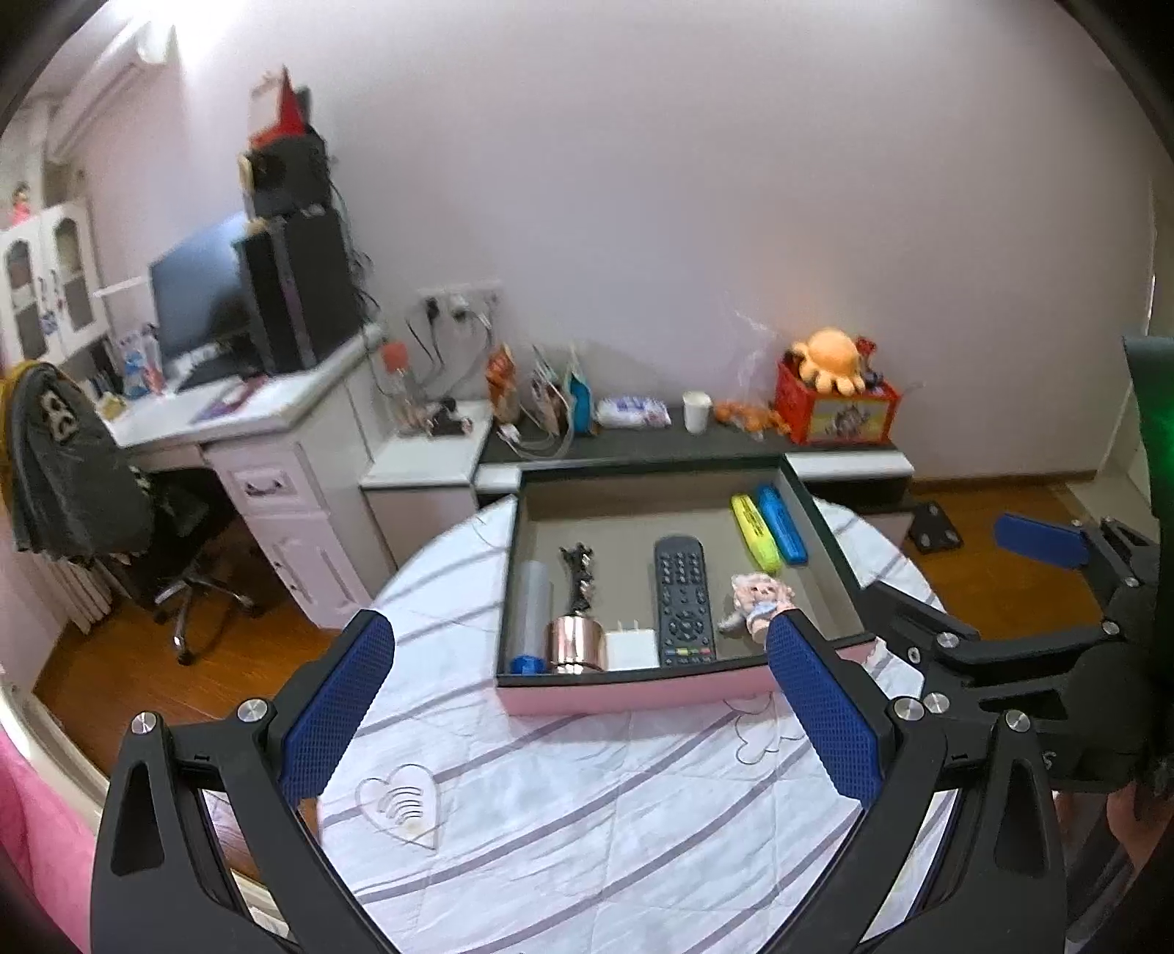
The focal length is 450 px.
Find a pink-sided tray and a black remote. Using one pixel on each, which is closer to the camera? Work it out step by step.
Pink-sided tray: at (632, 697), depth: about 28.4 cm
Black remote: at (682, 597), depth: about 35.5 cm
Comparison: 28.4 < 35.5
Closer: pink-sided tray
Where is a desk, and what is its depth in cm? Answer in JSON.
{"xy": [243, 412], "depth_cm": 77.4}
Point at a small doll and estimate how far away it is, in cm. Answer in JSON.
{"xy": [759, 597], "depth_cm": 31.9}
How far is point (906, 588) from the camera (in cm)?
34.7
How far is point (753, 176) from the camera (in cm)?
89.6
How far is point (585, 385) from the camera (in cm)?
110.1
